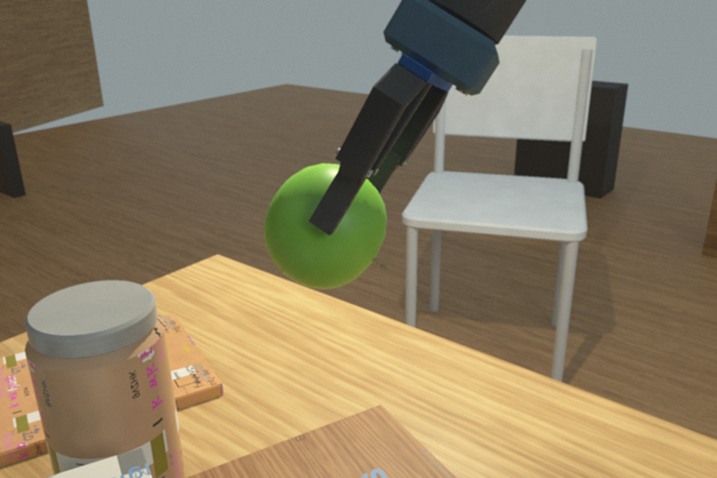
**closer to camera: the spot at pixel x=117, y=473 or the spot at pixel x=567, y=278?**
the spot at pixel x=117, y=473

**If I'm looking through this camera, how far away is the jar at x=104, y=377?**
around 1.2 ft

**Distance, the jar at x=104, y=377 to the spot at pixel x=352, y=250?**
around 0.5 ft

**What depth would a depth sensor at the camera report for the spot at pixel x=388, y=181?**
around 11.2 ft

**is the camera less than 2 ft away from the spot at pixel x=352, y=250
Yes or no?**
yes

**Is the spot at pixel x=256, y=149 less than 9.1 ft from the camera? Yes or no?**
no

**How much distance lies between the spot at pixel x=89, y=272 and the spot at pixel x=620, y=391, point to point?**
around 6.0 ft

